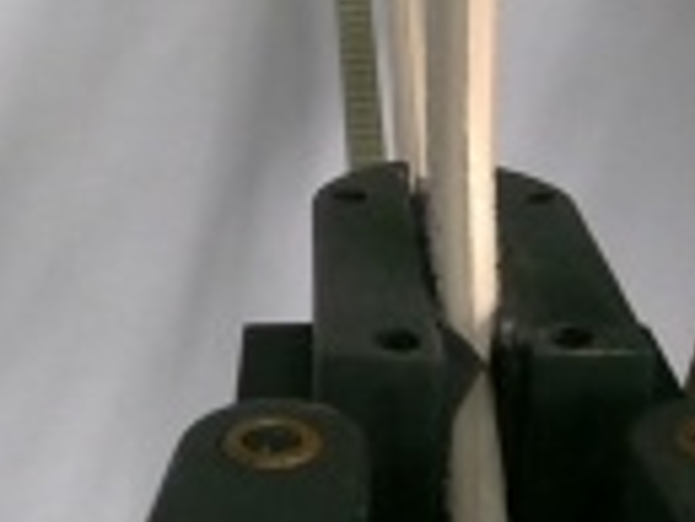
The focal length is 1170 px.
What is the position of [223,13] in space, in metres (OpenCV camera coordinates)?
(-0.023, -0.047, 0.223)

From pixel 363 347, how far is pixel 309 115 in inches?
5.73

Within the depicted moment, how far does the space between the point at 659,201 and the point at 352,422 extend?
215 mm

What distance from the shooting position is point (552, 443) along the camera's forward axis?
8.5 centimetres

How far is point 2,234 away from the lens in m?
0.18

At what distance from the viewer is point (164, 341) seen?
191mm

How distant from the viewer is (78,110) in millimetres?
198

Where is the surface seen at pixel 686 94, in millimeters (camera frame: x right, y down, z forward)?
(88, -43, 302)

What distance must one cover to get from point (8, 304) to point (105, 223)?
0.074 feet

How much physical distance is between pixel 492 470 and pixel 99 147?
127 millimetres

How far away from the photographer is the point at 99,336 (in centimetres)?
18.6

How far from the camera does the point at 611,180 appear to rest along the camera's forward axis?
0.889ft

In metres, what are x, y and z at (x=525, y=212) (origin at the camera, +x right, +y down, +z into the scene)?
(0.017, -0.005, 0.111)

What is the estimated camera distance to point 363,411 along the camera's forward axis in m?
0.08

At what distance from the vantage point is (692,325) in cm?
27.0

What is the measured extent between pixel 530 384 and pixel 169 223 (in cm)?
12.5

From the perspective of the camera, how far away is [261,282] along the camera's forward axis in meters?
0.21
